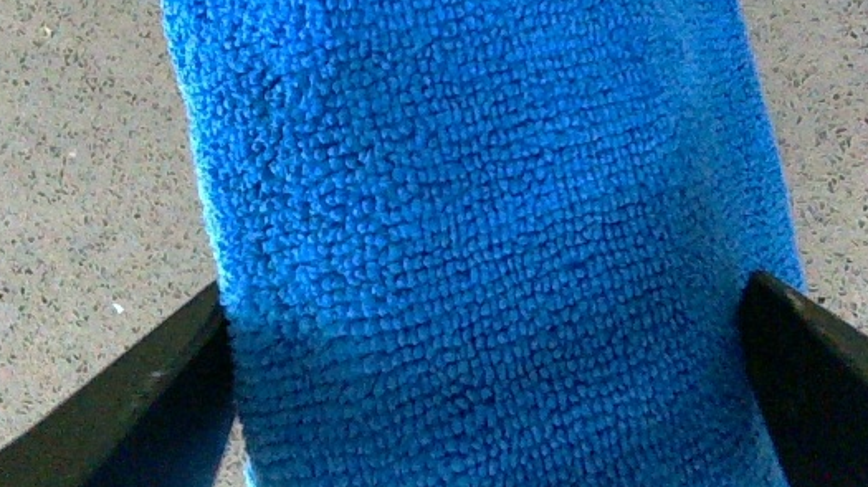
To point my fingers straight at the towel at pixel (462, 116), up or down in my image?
Up
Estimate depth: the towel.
8.4cm
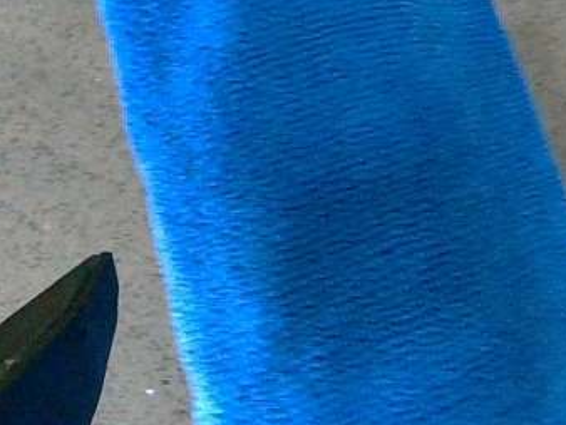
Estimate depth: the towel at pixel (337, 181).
13.9cm
